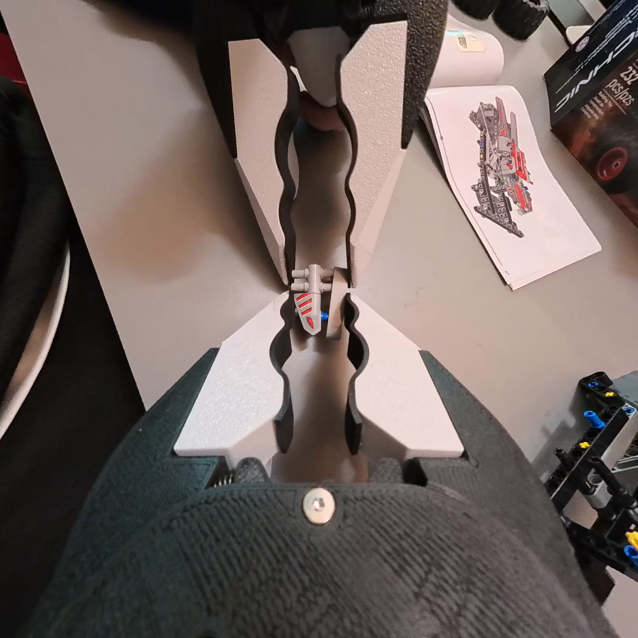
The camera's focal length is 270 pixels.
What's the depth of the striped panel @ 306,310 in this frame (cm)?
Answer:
14.0 cm
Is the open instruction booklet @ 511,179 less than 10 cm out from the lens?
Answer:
no
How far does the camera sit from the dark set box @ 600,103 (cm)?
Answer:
24.5 cm
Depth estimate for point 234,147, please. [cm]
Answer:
12.0 cm
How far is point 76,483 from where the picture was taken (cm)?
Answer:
15.6 cm
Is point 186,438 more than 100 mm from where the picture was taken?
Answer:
no
